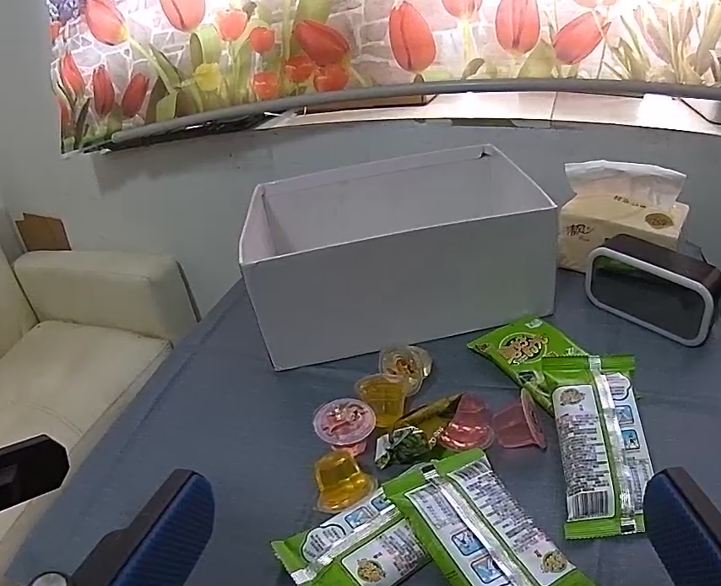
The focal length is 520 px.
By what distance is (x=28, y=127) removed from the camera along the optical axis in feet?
3.52

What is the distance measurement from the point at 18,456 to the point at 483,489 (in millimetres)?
272

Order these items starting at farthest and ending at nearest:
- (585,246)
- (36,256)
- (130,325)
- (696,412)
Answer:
(36,256)
(130,325)
(585,246)
(696,412)

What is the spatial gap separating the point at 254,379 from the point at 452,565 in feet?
0.93

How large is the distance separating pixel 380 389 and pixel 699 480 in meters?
0.26

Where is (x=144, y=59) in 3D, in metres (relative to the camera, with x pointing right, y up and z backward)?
(-0.377, 0.398, -0.772)

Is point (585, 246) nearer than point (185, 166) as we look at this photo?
Yes

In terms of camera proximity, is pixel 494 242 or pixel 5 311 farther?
pixel 5 311

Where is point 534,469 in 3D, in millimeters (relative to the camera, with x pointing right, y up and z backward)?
(126, -130, -350)

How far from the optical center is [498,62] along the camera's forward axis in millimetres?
629

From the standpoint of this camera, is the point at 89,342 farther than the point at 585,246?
Yes

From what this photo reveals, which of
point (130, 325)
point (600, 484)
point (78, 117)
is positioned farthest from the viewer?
point (130, 325)

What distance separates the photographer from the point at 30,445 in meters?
0.14

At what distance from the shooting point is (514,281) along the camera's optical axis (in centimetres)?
47.2

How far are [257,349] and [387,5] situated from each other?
0.47 metres

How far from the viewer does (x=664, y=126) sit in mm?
594

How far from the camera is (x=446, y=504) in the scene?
1.006 ft

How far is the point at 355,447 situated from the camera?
37.4 centimetres

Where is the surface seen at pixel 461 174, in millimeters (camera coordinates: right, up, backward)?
(121, 147, -619)

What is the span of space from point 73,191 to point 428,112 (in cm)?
88.3

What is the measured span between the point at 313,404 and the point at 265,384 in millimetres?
61

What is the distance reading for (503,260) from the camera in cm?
45.8

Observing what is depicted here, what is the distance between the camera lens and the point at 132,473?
0.41 meters
